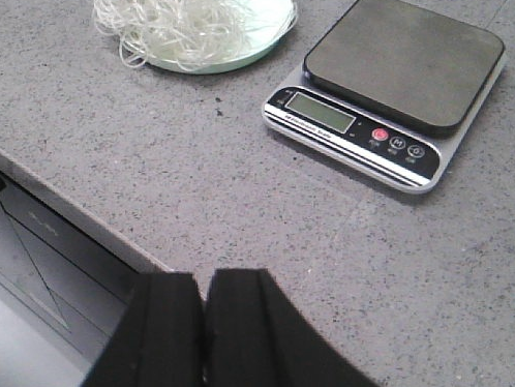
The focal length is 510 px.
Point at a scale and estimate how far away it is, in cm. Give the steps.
Position in the image: (387, 94)
Edge pixels: (315, 47), (470, 124)
Apparent span = sqrt((470 - 315)**2 + (124 - 47)**2) = 173 px
Physical span ~ 14.0 cm
Distance = focal length * physical span / apparent span = 510 * 14.0 / 173 = 41.3 cm
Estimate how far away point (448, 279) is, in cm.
34.8
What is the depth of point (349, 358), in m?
0.317
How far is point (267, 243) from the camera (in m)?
0.368
